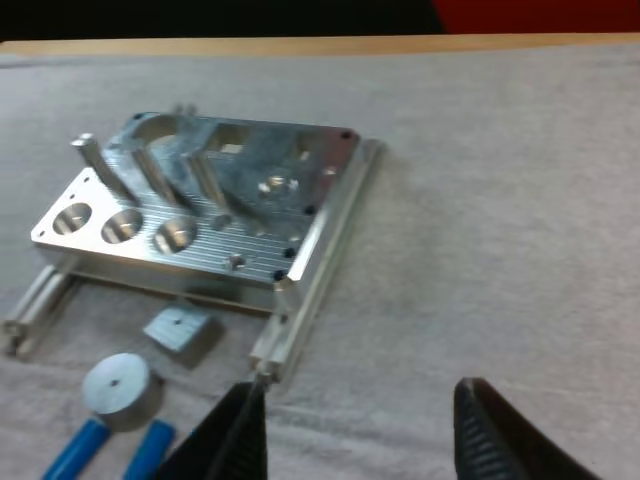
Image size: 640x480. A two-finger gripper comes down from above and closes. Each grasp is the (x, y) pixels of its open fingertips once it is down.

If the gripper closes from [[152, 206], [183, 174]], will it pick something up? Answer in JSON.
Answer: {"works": false, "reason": "slips"}

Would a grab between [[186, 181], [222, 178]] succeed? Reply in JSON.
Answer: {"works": true}

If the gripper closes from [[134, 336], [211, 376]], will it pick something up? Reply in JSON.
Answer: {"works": true}

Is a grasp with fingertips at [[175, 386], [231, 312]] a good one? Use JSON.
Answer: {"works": false, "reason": "blocked"}

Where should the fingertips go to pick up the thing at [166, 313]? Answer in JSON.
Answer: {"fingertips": [[138, 328], [216, 374]]}

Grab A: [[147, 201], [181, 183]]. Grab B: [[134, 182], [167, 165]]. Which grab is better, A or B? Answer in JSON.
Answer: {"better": "B", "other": "misses"}

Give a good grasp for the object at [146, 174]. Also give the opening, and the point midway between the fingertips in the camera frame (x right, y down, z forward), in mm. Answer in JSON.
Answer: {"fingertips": [[129, 182], [170, 163]], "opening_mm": 38, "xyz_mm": [-154, -67, 529]}

